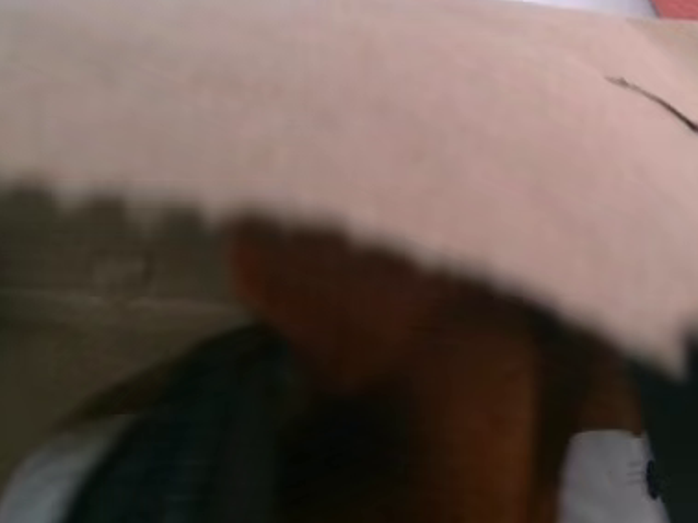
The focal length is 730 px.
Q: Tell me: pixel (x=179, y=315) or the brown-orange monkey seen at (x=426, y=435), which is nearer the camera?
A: the brown-orange monkey seen at (x=426, y=435)
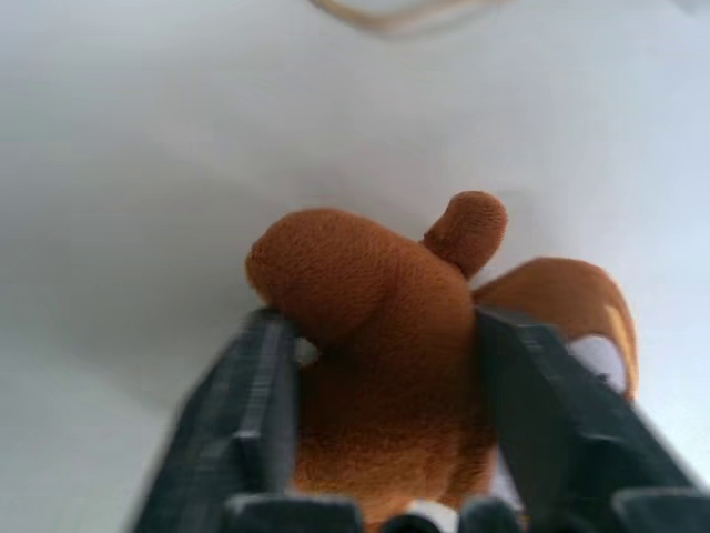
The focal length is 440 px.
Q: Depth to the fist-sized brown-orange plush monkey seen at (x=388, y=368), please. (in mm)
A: 87mm
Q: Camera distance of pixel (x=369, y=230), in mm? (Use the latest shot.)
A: 92mm
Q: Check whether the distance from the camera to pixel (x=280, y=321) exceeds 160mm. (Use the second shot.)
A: no
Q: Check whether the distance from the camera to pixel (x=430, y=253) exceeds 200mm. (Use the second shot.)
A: no
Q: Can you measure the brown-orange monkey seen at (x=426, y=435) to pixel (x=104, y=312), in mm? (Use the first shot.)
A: 63mm
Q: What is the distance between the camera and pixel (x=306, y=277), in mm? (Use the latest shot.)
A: 85mm
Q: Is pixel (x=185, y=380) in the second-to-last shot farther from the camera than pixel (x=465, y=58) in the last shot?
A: no
